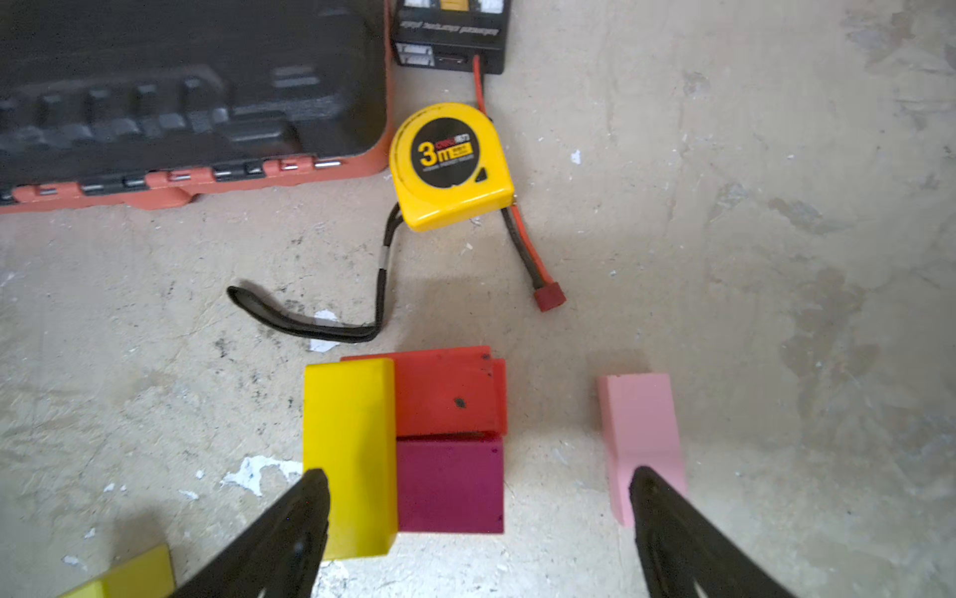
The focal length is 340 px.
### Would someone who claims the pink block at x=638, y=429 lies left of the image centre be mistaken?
Yes

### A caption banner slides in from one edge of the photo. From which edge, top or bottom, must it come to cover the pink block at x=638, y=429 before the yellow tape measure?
Bottom

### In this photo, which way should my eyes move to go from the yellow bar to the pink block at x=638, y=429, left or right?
Right

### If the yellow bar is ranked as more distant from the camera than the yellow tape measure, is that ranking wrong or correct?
Wrong

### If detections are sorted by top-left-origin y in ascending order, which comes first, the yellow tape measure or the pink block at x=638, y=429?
The yellow tape measure

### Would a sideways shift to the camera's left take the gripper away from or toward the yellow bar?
Toward

